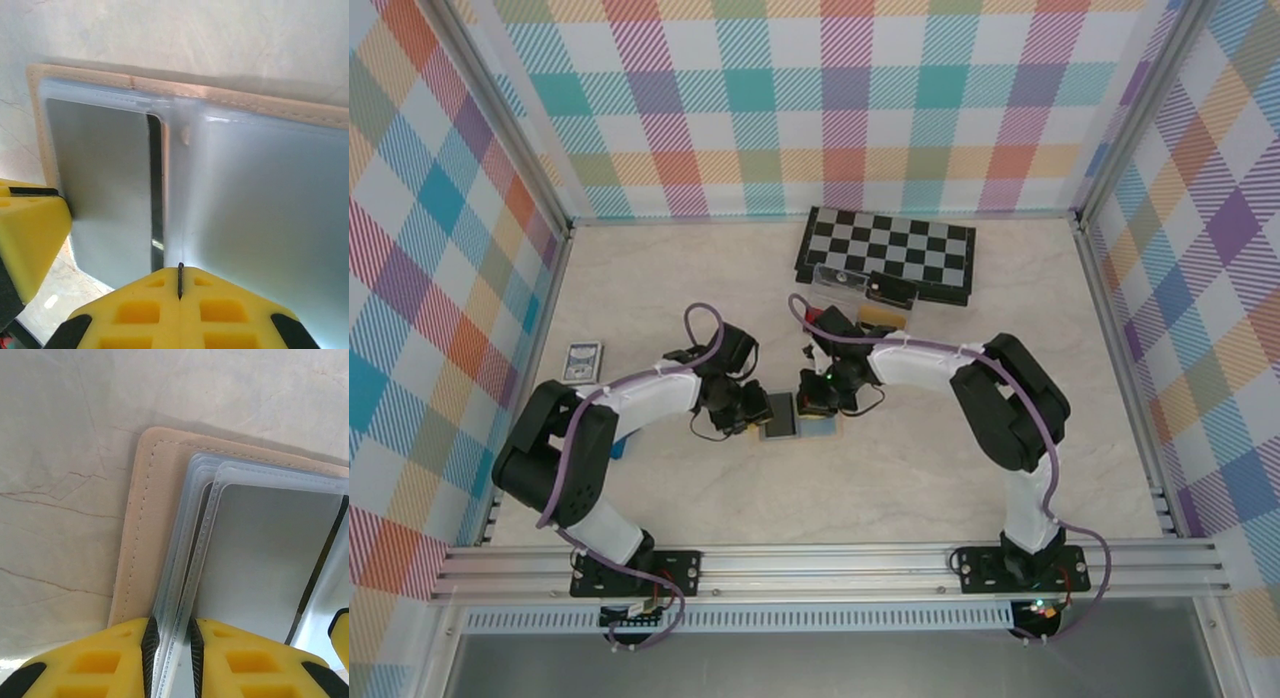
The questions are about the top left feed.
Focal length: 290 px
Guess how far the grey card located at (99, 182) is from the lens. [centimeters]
12.4
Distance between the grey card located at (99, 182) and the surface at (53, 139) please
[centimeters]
3.4
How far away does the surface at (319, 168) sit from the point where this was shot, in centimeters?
7.2
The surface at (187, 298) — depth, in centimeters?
7.0
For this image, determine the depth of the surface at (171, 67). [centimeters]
8.7
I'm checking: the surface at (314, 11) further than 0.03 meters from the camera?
Yes
